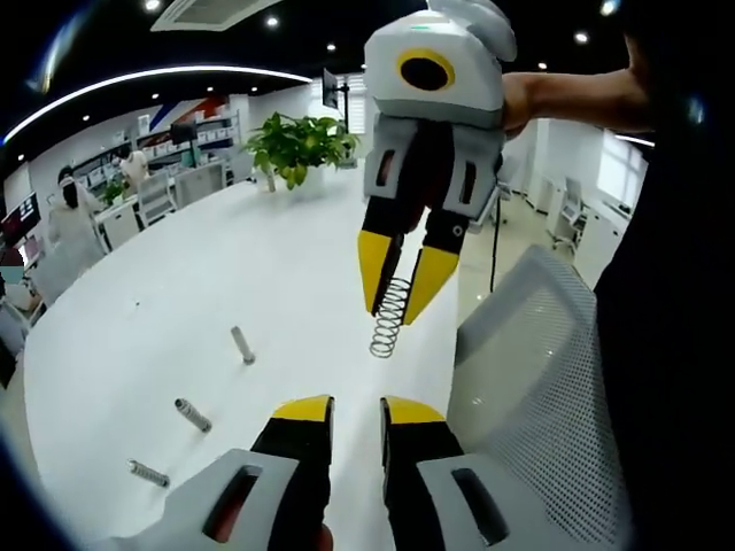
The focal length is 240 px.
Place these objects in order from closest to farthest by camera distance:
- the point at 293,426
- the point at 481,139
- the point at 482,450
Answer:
the point at 293,426 < the point at 481,139 < the point at 482,450

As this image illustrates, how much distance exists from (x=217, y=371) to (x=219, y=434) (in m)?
0.089

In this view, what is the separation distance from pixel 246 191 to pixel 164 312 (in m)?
0.880

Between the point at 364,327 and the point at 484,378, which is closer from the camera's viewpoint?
the point at 484,378

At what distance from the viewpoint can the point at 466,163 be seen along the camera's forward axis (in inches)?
4.62

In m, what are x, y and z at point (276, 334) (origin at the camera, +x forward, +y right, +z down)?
(0.317, -0.119, 0.067)

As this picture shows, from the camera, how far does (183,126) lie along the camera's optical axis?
2451 mm

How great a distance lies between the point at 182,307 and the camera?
352mm

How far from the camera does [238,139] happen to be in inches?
203.83

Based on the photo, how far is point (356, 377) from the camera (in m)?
0.268

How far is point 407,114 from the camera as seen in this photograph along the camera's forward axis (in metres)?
0.121

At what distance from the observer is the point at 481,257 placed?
215.5 cm

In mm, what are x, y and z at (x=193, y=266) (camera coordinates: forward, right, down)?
(462, -389, -45)

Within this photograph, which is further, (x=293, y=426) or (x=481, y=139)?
(x=481, y=139)

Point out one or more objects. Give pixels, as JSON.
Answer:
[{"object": "grey mesh chair", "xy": [540, 343]}]

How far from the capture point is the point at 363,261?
14.0 cm

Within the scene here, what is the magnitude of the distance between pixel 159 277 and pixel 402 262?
56.6cm

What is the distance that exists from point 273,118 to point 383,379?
867mm
